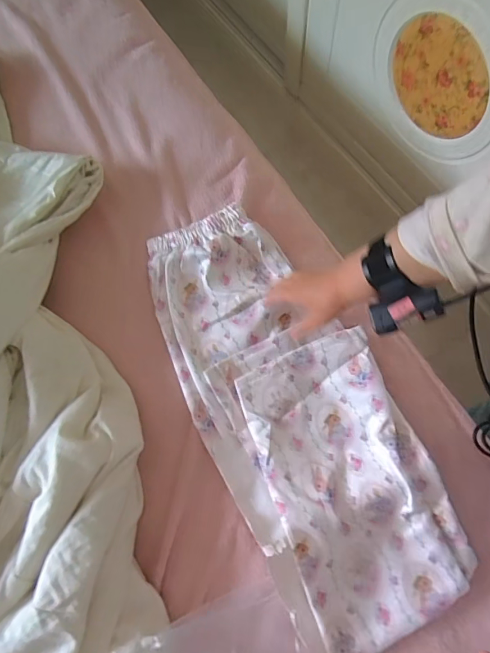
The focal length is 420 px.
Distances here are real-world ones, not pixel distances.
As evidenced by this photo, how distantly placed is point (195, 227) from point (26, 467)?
1.296ft

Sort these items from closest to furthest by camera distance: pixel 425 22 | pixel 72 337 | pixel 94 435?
pixel 94 435
pixel 72 337
pixel 425 22

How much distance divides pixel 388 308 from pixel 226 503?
343mm

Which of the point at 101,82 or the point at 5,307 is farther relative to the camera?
the point at 101,82

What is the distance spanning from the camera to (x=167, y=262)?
619mm

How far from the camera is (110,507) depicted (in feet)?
1.697

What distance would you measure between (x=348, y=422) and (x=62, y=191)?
1.780ft

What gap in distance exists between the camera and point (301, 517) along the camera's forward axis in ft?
1.712

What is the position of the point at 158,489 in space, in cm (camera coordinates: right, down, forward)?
(-11.8, 21.7, 58.4)

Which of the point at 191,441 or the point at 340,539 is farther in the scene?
the point at 191,441

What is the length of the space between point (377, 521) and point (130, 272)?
19.65 inches

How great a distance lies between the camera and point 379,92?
0.987m

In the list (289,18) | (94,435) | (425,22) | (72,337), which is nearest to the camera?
(94,435)

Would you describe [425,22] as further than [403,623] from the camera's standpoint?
Yes

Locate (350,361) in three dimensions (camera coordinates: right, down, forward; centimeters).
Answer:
(14.6, 4.6, 59.1)

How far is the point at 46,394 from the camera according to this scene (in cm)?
53.9

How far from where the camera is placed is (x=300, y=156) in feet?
4.034

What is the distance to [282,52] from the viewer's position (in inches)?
48.52

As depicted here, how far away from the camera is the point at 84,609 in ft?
1.557

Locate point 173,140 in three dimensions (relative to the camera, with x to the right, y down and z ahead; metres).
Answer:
(-0.130, -0.338, 0.726)

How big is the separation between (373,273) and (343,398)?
0.693 feet

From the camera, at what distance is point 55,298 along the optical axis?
0.630 m

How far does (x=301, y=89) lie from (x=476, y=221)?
3.652 ft
